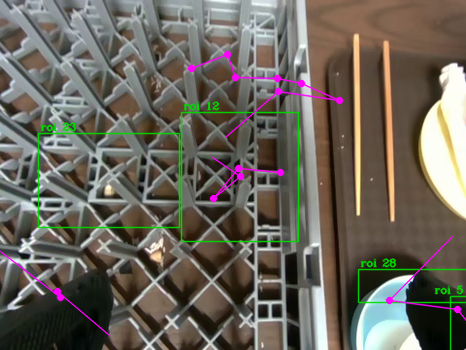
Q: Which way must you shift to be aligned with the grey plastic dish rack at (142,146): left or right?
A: left
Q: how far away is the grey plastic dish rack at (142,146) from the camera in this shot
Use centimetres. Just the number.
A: 32.1
